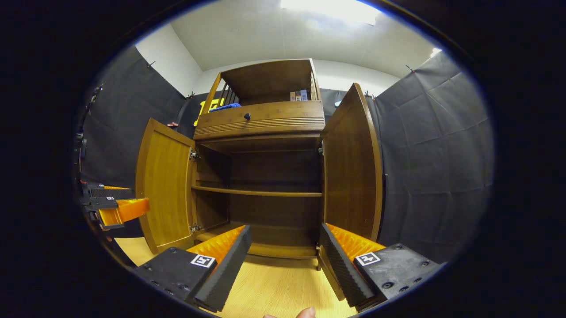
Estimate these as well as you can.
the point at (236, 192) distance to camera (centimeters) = 48.3
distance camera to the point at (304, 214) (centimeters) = 83.3
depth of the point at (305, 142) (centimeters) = 57.7
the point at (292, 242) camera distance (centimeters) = 59.8
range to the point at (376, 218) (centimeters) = 15.1
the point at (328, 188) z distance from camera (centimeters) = 40.6
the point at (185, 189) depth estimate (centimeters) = 48.1
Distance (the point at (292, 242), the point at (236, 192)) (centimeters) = 40.7
